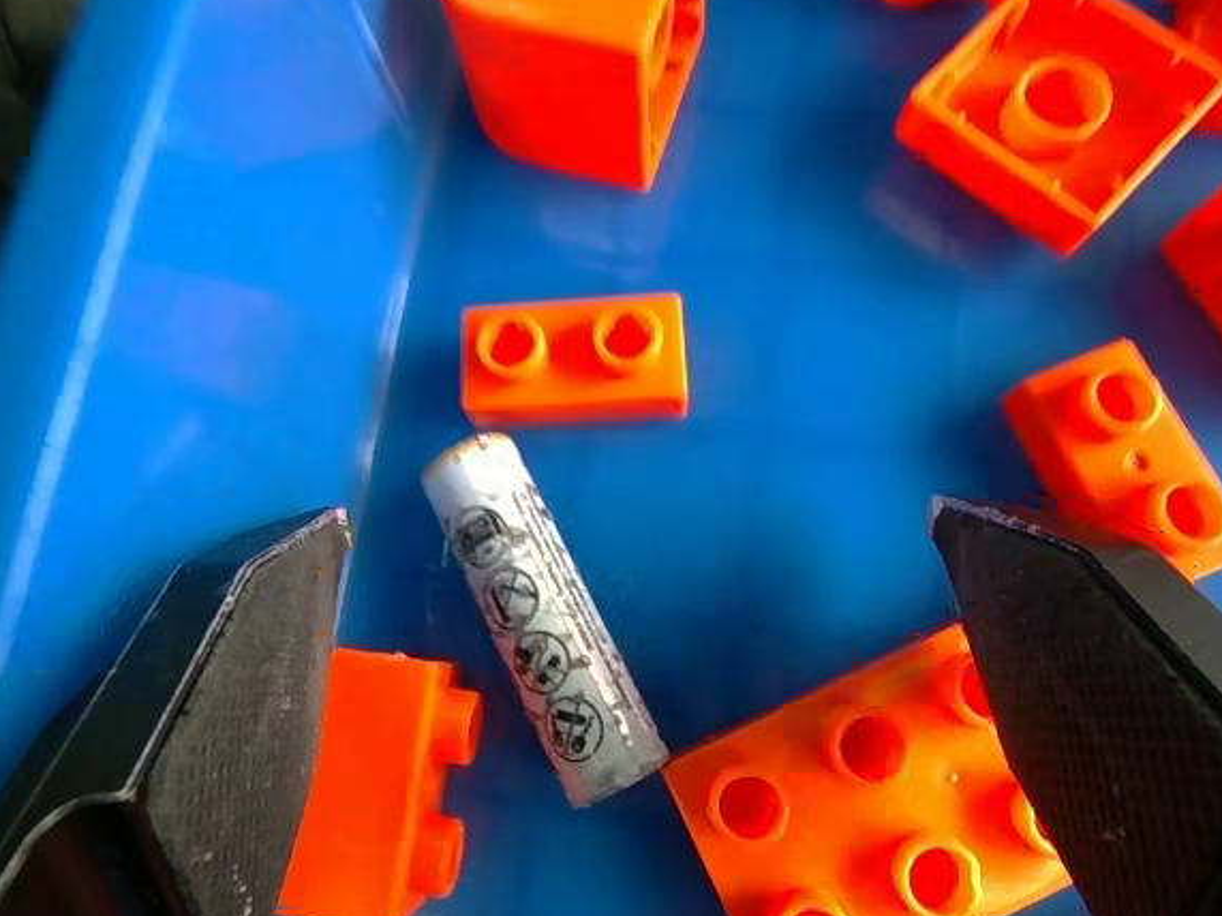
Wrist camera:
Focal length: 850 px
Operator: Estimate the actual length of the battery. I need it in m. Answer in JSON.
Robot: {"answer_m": 0.050}
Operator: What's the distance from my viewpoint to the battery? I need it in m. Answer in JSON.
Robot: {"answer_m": 0.110}
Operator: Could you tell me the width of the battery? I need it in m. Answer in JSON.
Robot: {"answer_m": 0.014}
